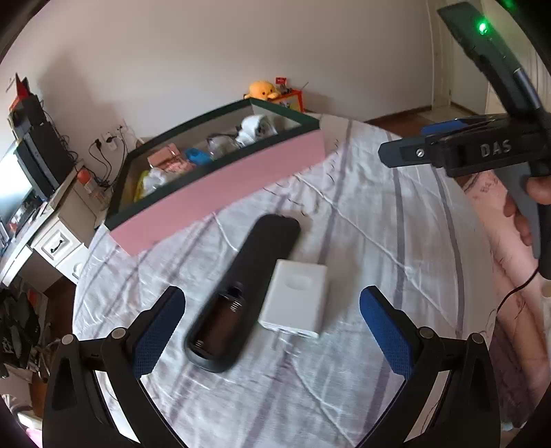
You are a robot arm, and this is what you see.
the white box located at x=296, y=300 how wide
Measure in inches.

1.6 inches

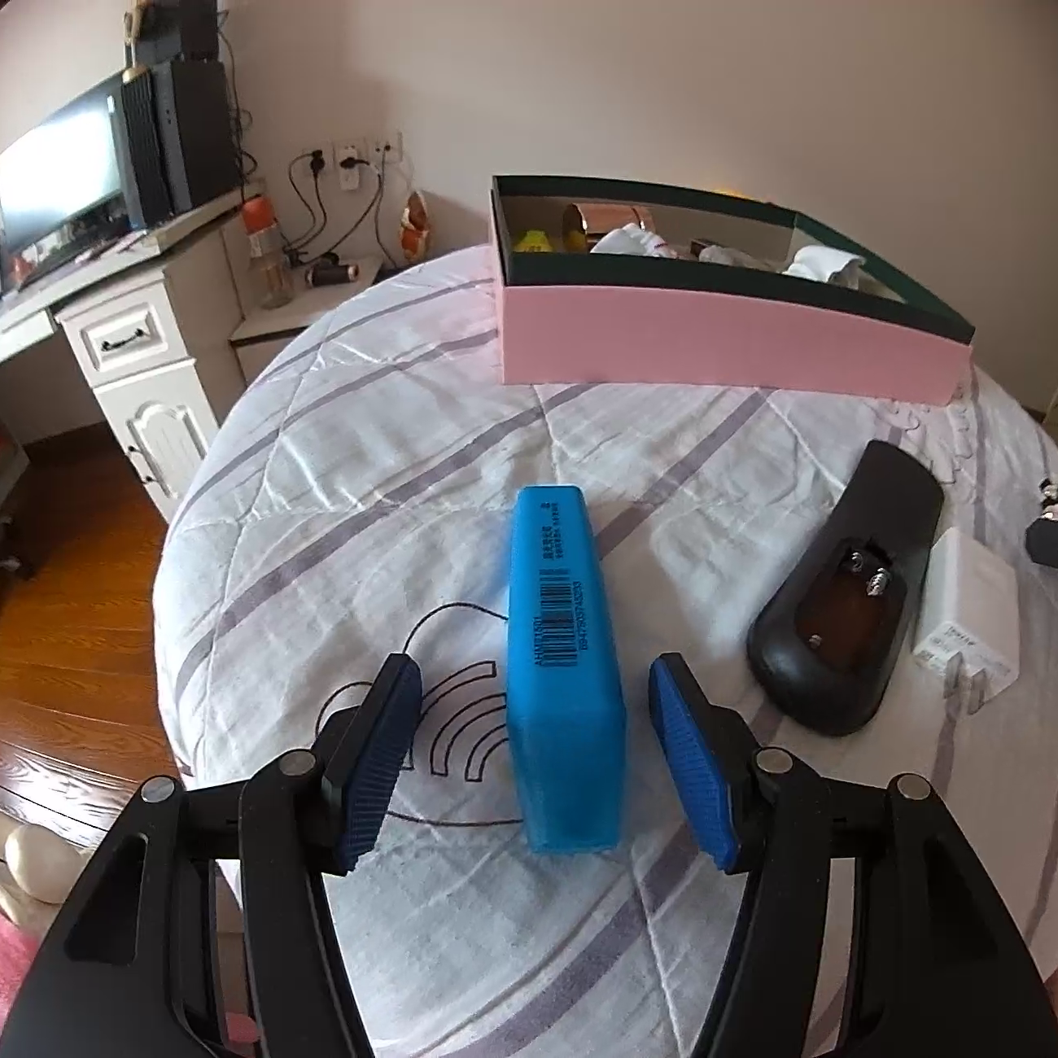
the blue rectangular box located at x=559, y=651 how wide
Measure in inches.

0.9 inches

